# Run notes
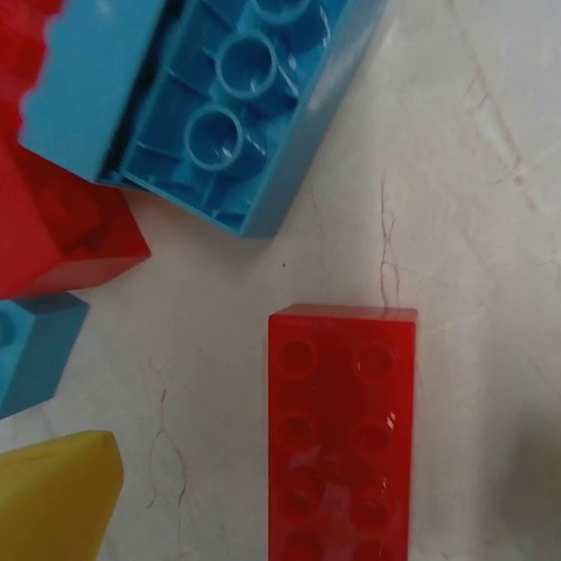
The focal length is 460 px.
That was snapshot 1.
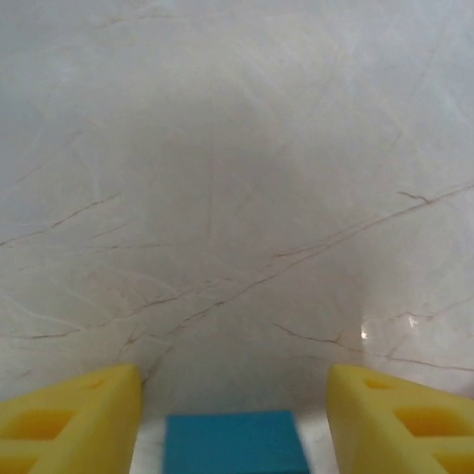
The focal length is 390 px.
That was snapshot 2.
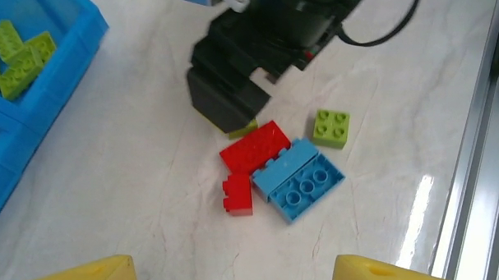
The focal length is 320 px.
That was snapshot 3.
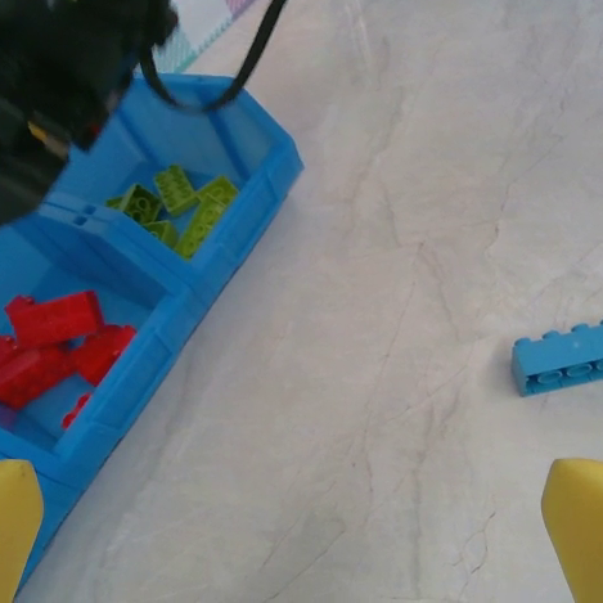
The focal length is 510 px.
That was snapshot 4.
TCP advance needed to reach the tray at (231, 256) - 296 mm
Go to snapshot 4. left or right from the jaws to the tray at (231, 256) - Left
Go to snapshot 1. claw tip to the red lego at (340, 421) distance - 7 mm
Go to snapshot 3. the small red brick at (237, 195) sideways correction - Right 6 mm
